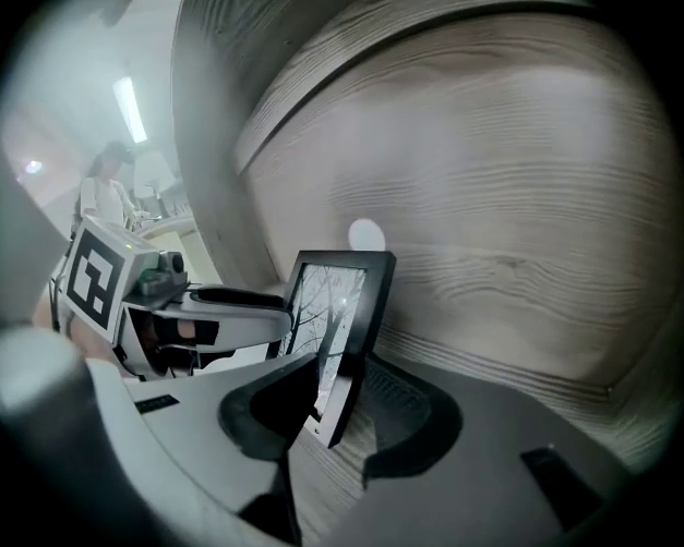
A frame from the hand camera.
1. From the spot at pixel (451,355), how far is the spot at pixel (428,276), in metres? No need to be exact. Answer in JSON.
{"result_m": 0.09}
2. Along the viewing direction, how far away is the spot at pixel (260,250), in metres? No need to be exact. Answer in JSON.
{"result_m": 0.38}
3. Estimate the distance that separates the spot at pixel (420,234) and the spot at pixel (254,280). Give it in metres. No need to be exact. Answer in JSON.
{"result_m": 0.39}
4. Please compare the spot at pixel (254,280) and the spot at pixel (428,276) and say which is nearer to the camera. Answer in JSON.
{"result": "spot at pixel (428,276)"}
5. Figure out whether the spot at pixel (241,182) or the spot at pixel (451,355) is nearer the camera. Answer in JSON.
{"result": "spot at pixel (451,355)"}
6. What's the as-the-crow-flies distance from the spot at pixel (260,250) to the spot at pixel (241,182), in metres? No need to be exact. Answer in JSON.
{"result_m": 0.17}
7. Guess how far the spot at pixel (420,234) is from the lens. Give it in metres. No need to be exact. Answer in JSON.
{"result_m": 0.13}
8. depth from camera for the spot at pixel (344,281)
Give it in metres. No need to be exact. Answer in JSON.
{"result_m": 0.13}
